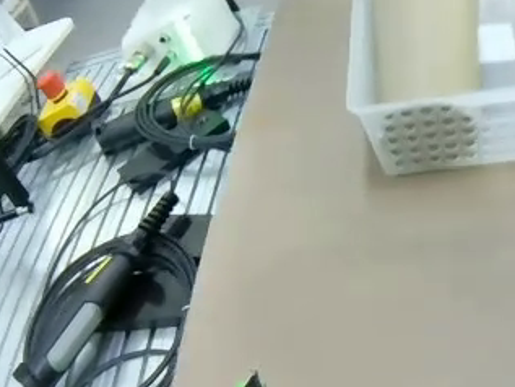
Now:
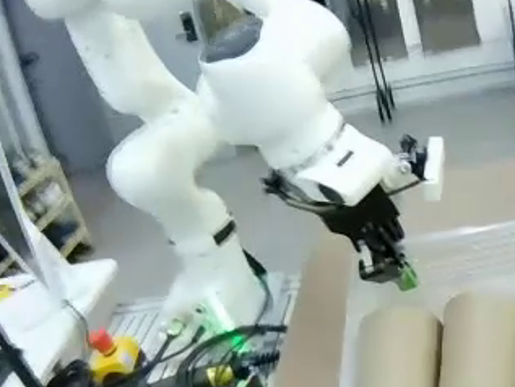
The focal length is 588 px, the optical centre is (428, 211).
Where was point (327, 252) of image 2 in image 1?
out of view
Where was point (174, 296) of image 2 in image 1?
[135, 26]
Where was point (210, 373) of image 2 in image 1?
[175, 103]
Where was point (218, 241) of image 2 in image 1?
out of view
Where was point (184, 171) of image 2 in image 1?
out of view
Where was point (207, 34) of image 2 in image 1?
out of view
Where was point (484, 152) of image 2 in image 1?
out of view
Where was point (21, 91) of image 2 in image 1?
out of view
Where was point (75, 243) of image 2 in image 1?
hidden
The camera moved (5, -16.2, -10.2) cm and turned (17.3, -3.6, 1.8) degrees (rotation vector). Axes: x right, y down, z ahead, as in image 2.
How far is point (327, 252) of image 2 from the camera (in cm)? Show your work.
Same point in image 1: out of view, so can't triangulate
Depth by eye ≈ 91.4 cm
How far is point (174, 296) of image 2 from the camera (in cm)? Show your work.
Same point in image 1: (135, 26)
Lens distortion: too large to triangulate
Depth by eye ≈ 96.7 cm
